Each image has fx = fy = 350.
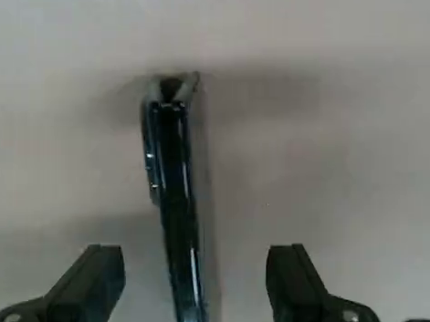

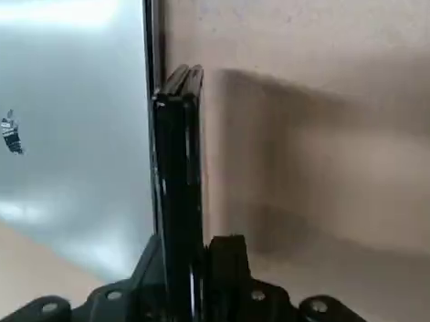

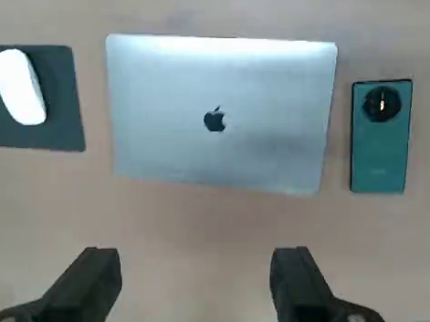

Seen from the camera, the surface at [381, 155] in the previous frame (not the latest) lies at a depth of 14.0 centimetres.
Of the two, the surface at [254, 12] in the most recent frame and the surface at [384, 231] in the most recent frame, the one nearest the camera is the surface at [254, 12] in the most recent frame.
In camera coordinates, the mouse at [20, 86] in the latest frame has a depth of 51.1 centimetres.
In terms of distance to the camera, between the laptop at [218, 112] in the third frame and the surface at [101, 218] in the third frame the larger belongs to the surface at [101, 218] in the third frame.
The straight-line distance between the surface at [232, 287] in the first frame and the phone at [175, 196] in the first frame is 13.0 centimetres.
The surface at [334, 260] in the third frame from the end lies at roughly 22.9 centimetres from the camera.
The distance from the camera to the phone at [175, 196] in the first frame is 12.6 centimetres.
